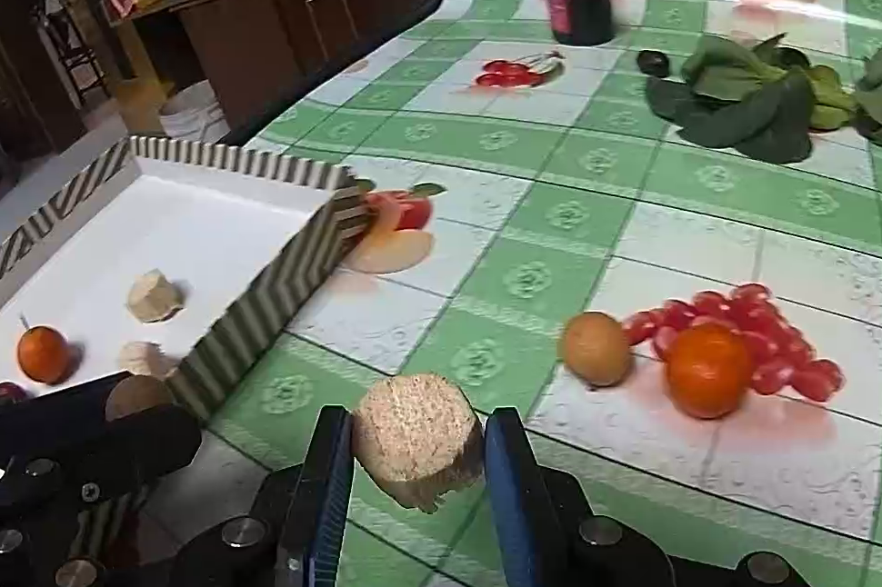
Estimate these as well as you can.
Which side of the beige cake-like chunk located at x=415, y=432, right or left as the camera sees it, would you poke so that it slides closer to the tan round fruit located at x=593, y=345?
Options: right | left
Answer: left
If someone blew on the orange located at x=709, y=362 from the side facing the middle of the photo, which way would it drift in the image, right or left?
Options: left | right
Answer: right
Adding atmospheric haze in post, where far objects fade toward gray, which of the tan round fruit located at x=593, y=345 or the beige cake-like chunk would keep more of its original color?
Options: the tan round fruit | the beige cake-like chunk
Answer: the beige cake-like chunk
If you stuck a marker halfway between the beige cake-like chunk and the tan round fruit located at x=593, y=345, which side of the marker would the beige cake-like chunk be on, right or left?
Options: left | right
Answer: left
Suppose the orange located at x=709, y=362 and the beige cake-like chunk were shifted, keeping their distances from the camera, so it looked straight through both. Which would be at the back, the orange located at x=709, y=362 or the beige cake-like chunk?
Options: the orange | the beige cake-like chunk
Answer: the orange
